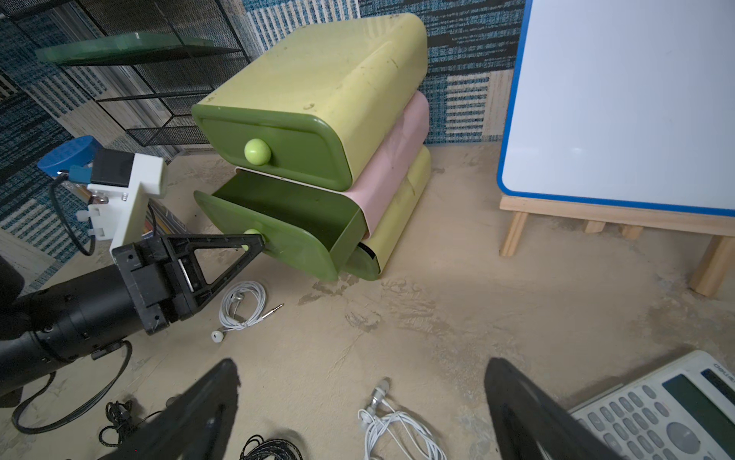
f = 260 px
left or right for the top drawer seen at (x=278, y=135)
Left.
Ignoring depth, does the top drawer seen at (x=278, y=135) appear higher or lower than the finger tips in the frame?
Higher.
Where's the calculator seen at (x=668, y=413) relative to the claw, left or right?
Right.
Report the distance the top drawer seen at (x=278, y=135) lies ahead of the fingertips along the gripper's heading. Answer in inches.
7.1 inches.
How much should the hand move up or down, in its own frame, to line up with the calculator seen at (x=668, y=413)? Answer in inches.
Down: 5.3 inches.
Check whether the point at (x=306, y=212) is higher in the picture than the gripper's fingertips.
Yes.
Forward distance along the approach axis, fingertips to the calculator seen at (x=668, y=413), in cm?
6.6 centimeters.
